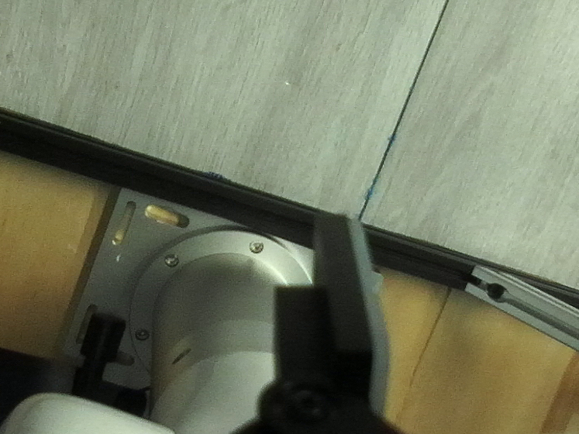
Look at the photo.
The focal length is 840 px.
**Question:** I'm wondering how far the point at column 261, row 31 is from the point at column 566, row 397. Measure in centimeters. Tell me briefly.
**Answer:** Approximately 33.6 centimeters.

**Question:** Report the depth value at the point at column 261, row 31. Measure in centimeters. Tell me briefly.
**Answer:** Roughly 50.4 centimeters.

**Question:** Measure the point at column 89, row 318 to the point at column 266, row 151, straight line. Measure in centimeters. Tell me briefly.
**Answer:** ~15.6 centimeters

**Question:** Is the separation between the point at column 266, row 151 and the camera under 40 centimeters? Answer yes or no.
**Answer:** no

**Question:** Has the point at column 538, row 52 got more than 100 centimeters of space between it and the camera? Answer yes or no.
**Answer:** no

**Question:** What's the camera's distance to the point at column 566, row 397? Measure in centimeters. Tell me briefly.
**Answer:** The point at column 566, row 397 sits about 60.0 centimeters away.

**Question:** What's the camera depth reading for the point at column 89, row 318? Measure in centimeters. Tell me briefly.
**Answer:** Maybe 53.1 centimeters.

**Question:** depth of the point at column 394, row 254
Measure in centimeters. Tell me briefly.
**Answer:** About 54.5 centimeters from the camera.

